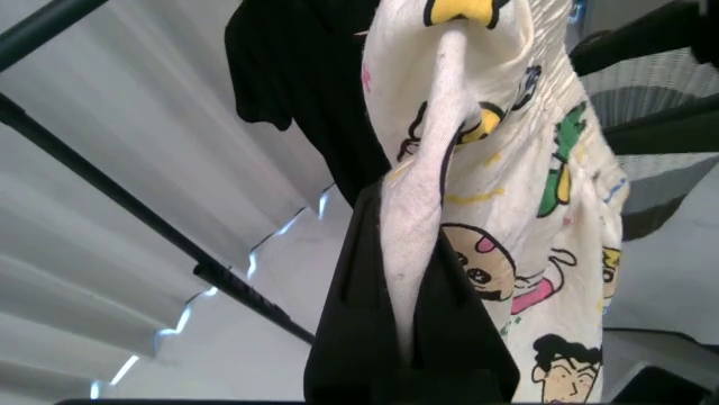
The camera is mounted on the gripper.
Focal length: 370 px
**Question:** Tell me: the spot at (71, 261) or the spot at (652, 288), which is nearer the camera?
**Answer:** spot at (652, 288)

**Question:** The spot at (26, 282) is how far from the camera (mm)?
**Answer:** 1151

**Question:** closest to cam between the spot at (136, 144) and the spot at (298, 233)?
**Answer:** spot at (136, 144)

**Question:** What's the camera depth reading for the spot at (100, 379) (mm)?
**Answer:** 1480

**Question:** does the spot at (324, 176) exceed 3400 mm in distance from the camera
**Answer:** no

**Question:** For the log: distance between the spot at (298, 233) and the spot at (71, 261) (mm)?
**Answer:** 816

